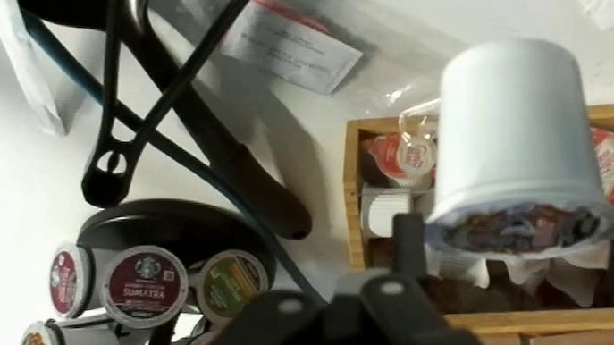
[request] depth of the white coffee pod at x=517, y=120
Report lengths in centimetres. No need to be exact. Answer in a sentence.
[reply] Measured from the camera, the white coffee pod at x=517, y=120 is 15cm away.
[request] How much farther away does the point at x=357, y=89 sit than the point at x=559, y=156? Report lengths in centimetres. No need to be exact. Answer in a sentence.
[reply] How much farther the point at x=357, y=89 is than the point at x=559, y=156 from the camera: 22cm.
[request] What distance is the point at x=613, y=222 from the camera at? Report lengths in centimetres. No need to be exact. Answer in a sentence.
[reply] The estimated depth of the point at x=613, y=222 from the camera is 15cm.
[request] Does the point at x=457, y=343 lie beyond 24cm of the camera? Reply YES or NO.
[reply] NO
